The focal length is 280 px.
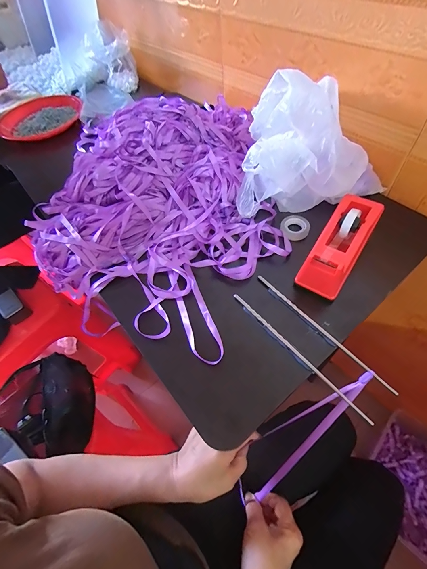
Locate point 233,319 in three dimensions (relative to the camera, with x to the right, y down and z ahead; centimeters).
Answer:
(2.8, 4.9, 39.8)

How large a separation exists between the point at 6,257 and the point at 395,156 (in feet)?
4.043

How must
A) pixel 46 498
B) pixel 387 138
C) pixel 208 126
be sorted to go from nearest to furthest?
1. pixel 46 498
2. pixel 387 138
3. pixel 208 126

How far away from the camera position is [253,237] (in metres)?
0.471

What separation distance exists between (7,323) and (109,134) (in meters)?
0.578

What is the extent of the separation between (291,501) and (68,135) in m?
1.039

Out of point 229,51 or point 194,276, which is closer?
point 194,276

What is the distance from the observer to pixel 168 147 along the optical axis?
539mm

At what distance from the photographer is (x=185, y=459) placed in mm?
369

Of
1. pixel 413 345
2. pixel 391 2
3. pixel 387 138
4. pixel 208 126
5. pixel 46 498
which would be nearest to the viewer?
pixel 46 498

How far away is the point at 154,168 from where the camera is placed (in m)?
0.497

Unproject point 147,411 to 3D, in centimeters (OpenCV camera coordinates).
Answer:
(-25.8, 49.4, 108.3)

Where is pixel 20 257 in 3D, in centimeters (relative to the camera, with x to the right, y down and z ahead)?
(-74.4, -10.5, 107.7)

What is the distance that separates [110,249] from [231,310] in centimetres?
23.5

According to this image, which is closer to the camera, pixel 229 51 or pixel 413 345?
pixel 229 51

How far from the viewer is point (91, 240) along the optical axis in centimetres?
46.9

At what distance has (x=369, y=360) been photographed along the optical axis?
33.00 inches

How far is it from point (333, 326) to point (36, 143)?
0.891 metres

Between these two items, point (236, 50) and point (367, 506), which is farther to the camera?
point (236, 50)

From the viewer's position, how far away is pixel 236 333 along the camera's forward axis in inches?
15.23

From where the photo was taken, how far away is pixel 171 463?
0.379m

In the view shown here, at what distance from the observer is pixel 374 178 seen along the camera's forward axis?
1.644 ft

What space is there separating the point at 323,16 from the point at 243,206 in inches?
12.81
